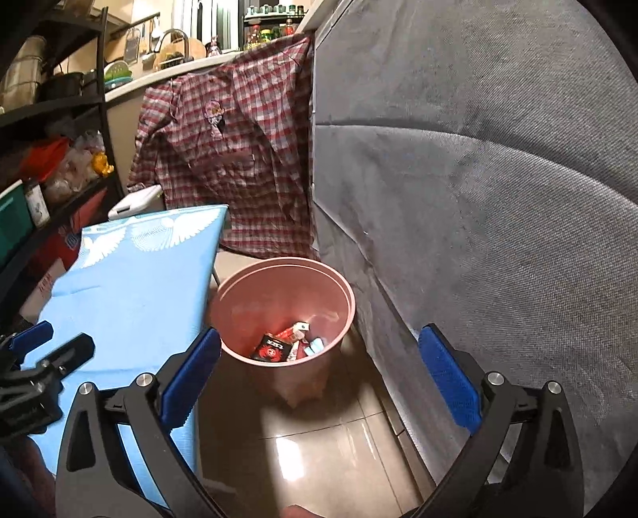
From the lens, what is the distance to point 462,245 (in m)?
0.15

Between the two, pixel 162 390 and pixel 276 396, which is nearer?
pixel 162 390

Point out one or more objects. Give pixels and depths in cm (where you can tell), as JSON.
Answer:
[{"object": "grey draped cloth", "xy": [479, 239], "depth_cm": 13.6}, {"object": "tiled floor", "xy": [319, 450], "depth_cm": 41.5}, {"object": "round pink bin", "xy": [343, 315]}]

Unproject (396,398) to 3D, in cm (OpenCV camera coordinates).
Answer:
(11.3, 19.8, 30.2)

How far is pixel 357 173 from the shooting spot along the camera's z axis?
13.11 inches

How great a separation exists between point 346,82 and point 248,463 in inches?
29.17

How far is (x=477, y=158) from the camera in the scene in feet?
0.40

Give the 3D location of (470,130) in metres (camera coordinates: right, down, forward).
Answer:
(0.097, -0.084, 0.118)

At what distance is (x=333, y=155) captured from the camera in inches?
16.84

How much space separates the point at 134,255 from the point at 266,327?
370mm

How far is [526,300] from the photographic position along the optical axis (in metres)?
0.10

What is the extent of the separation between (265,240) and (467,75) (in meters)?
0.89

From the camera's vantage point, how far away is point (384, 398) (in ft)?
1.68

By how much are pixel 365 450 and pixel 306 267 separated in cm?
43.0

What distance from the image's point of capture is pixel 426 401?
0.732 ft

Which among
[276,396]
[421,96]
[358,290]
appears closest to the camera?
[421,96]

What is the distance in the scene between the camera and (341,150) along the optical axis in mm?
388

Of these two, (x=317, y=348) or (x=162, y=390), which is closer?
(x=162, y=390)
